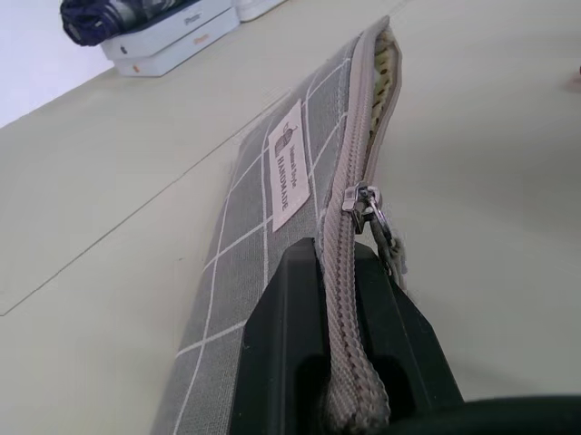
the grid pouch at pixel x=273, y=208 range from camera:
139 mm.
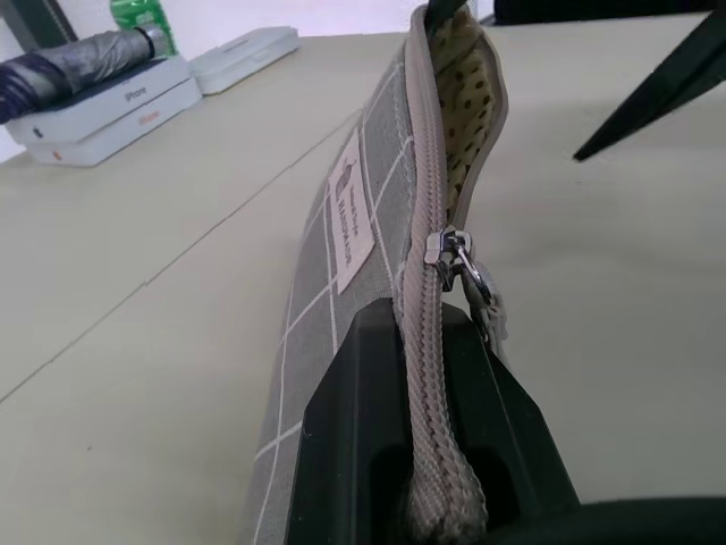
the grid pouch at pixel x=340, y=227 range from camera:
146 mm.
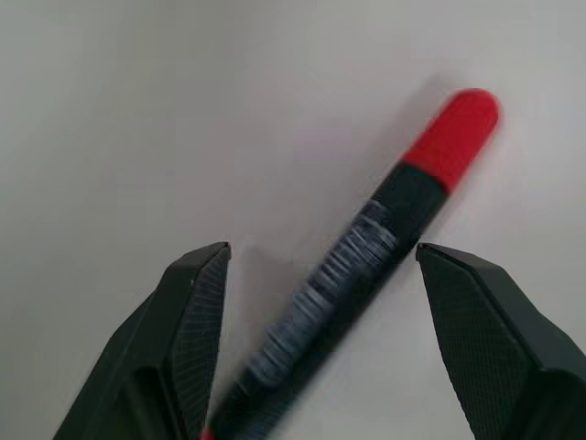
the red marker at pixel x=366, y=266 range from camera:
96 mm.
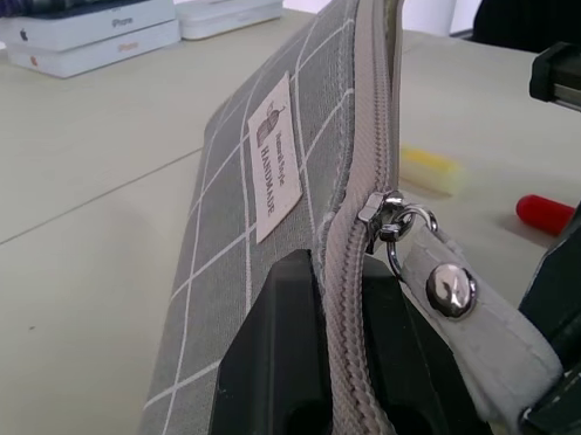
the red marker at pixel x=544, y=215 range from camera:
260 mm.
